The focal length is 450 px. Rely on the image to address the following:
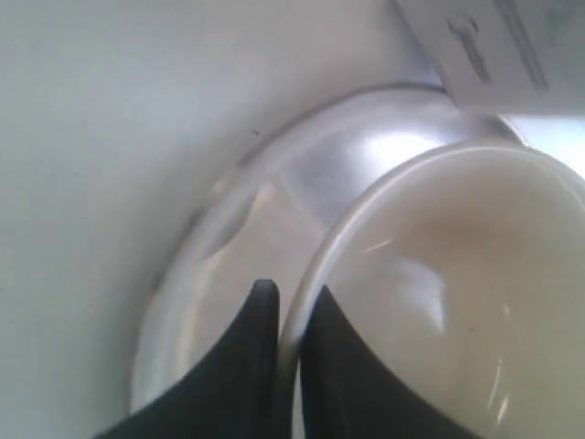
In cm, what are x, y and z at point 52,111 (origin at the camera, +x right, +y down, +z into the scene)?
(-8.4, -3.2, 16.1)

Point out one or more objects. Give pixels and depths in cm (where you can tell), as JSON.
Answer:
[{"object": "silver tray", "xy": [238, 237], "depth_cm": 19.0}, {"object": "cream-white bowl", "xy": [458, 265]}]

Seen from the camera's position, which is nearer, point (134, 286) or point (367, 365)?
point (367, 365)

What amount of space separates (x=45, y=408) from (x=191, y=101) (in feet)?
0.42

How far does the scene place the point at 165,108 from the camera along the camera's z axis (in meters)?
0.18

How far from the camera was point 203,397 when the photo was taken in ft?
0.22

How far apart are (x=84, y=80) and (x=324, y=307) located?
124 mm

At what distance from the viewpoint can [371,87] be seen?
214mm

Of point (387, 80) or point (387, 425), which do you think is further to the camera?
point (387, 80)

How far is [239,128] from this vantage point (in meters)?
0.19

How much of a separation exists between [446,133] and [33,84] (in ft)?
0.57

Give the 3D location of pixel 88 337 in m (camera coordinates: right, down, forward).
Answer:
(-0.077, 0.051, 0.172)

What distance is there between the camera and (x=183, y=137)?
0.18m

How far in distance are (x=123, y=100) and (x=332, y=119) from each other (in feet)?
0.28

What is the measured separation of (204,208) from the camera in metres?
0.19

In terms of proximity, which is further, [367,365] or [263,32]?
[263,32]

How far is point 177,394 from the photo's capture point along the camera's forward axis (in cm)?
6.9

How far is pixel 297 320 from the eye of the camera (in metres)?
0.10
